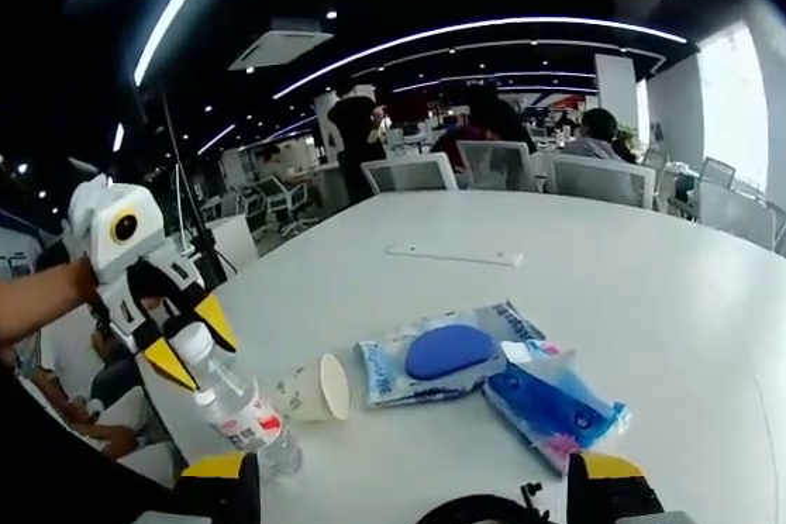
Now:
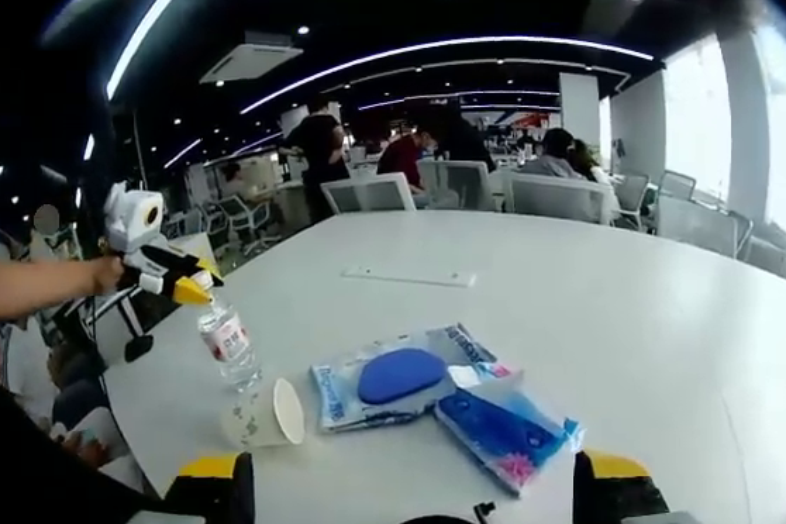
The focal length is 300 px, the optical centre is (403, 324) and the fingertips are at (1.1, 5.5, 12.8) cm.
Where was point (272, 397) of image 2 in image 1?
[319, 371]
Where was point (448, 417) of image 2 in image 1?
[497, 395]
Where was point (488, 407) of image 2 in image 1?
[538, 385]
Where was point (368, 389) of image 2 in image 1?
[416, 364]
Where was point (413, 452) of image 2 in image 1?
[461, 429]
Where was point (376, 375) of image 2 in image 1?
[424, 351]
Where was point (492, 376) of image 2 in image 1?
[543, 354]
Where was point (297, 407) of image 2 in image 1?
[343, 382]
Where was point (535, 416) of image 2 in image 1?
[585, 396]
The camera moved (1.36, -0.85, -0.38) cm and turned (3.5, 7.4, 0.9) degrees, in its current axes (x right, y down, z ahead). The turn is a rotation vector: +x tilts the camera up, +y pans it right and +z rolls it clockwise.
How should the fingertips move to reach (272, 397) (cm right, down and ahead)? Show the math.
Same point in image 1: (319, 371)
Lens distortion: small
Without the rotation = (319, 371) rotated by (-3.5, -7.4, -0.9) degrees = (275, 394)
Disparity in x = 275 - 272 = 3 px, too small to triangulate
Depth by eye ≈ 29.6 cm
Right of the camera ≈ -14.2 cm
Down from the camera ≈ 7.9 cm
From the fingertips = (right, down, depth) - fingertips = (-14.2, 7.9, 29.6) - (1.1, 5.5, 12.8) = (-15.3, 2.4, 16.8) cm
If I closed now, would that point be between the fingertips? no
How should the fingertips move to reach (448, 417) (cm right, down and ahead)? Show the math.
Same point in image 1: (497, 395)
Lens distortion: too large to triangulate
Depth by eye ≈ 31.6 cm
Right of the camera ≈ 4.9 cm
Down from the camera ≈ 10.3 cm
From the fingertips = (right, down, depth) - fingertips = (4.9, 10.3, 31.6) - (1.1, 5.5, 12.8) = (3.8, 4.8, 18.8) cm
If I closed now, would that point be between the fingertips? no
